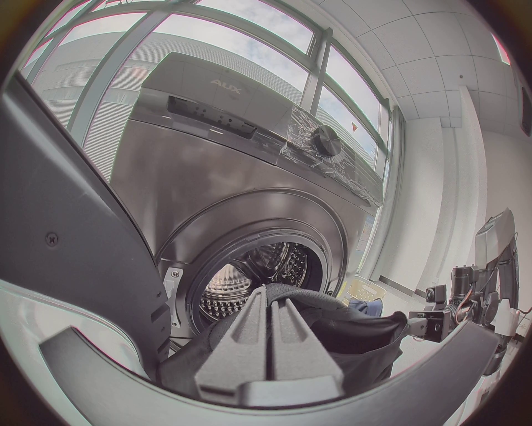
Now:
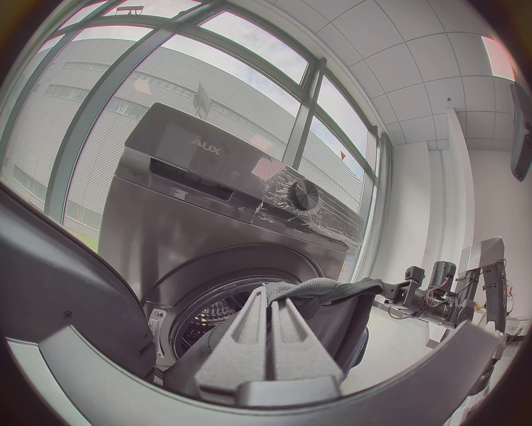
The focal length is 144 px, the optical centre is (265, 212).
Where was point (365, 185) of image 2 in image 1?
[377, 158]
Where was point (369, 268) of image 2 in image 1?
[381, 244]
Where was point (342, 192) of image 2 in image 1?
hidden
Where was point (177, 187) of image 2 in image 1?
[196, 126]
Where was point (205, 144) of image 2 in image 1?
[225, 84]
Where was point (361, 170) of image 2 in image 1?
[373, 144]
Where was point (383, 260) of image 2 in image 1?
[395, 236]
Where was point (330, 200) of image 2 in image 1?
[351, 153]
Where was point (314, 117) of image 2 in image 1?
[323, 87]
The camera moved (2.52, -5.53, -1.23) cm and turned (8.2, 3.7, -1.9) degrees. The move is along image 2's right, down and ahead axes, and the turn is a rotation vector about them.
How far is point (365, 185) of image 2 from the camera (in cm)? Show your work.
Match in image 1: (377, 158)
Lens distortion: too large to triangulate
Depth ~ 192.8 cm
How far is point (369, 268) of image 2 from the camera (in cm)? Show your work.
Match in image 1: (381, 244)
Lens distortion: too large to triangulate
Depth ~ 172.7 cm
